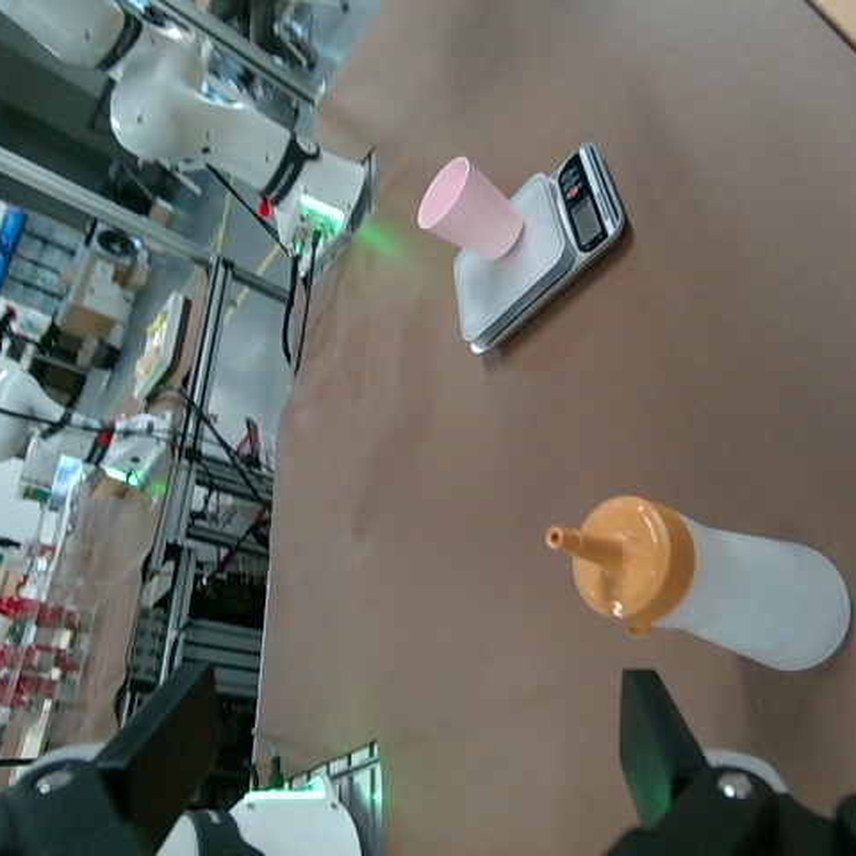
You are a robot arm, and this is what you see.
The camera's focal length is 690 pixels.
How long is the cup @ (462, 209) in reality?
105 millimetres.
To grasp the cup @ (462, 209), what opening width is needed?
The cup @ (462, 209): about 67 millimetres.
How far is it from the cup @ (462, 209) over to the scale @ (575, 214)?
Straight line: 108 millimetres.
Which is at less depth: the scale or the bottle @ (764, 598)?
I'd say the bottle.
